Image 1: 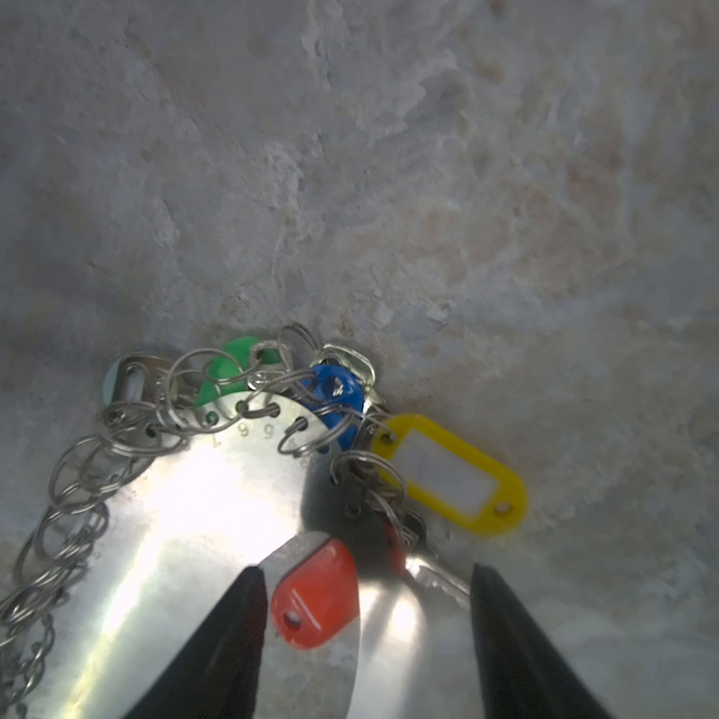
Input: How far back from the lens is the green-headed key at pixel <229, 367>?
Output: That's 125mm.
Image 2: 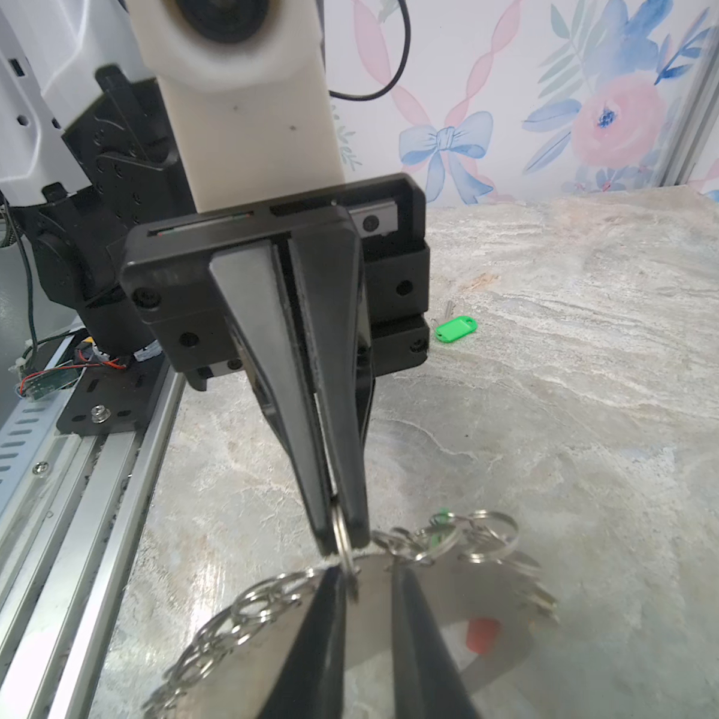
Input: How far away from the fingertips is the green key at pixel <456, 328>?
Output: approx 324mm
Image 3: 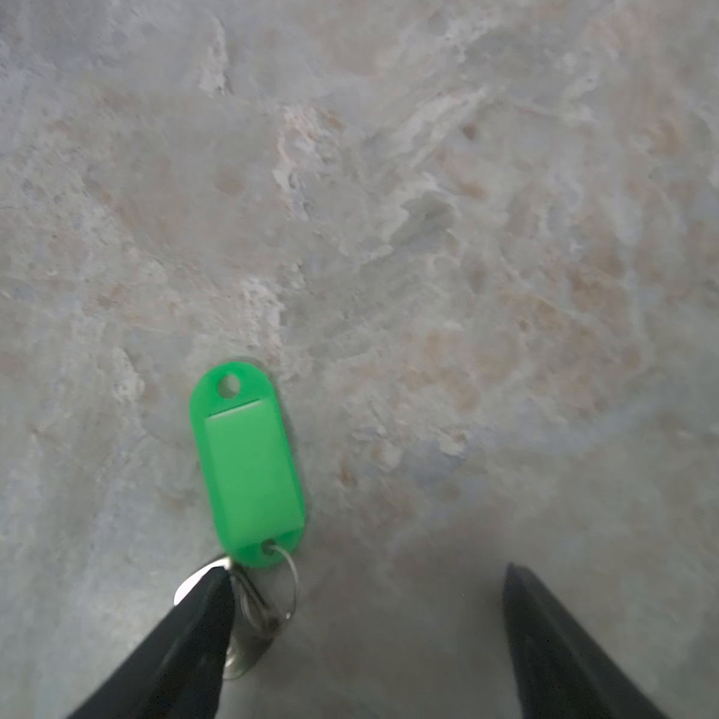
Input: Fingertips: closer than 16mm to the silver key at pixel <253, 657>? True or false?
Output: False
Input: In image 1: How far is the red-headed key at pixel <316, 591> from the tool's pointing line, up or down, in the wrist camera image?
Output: Target offset 27mm down.
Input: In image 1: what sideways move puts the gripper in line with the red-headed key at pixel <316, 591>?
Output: About 14mm left, I think.
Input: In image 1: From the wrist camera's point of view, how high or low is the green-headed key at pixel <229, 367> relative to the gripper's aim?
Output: Should be 29mm up.
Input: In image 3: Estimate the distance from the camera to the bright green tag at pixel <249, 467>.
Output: 101mm, roughly.
